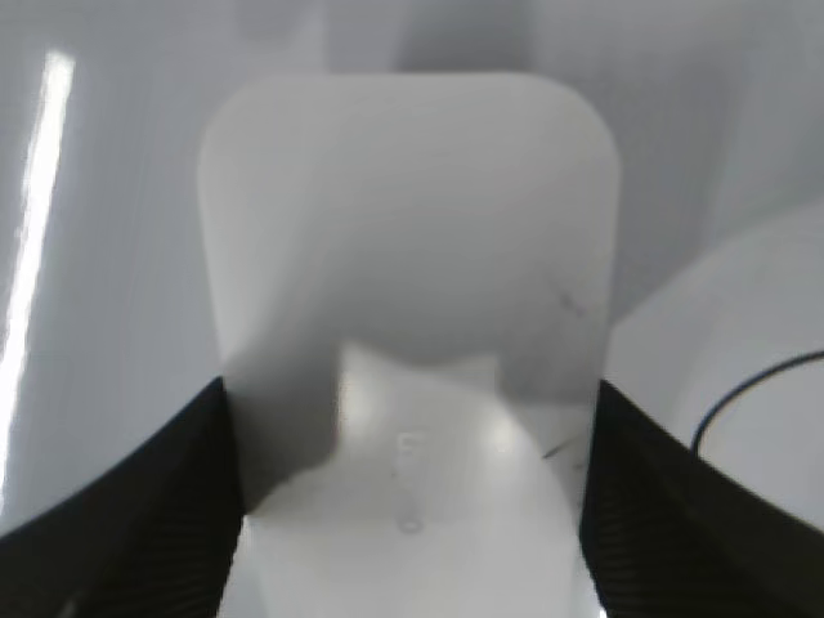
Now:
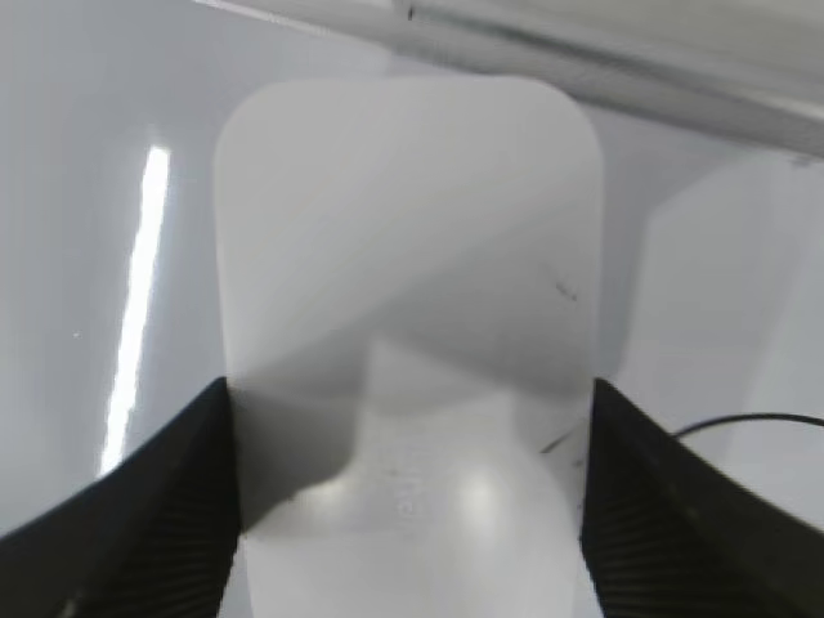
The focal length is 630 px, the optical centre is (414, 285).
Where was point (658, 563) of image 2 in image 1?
on the gripper
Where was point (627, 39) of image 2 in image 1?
out of view
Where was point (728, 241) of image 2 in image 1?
out of view
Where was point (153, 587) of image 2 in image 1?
on the gripper
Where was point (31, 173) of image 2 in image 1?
out of view
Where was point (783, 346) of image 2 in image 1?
out of view
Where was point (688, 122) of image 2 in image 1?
out of view
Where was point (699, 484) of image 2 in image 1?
on the gripper
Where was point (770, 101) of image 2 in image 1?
out of view
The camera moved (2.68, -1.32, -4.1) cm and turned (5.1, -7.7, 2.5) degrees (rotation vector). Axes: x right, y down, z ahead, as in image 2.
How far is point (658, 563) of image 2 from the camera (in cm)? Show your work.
Match in image 1: it moves with the camera, so can't triangulate
Depth by eye: about 8.2 cm
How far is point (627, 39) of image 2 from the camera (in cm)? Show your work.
Match in image 1: out of view, so can't triangulate
Depth by eye: about 15.4 cm
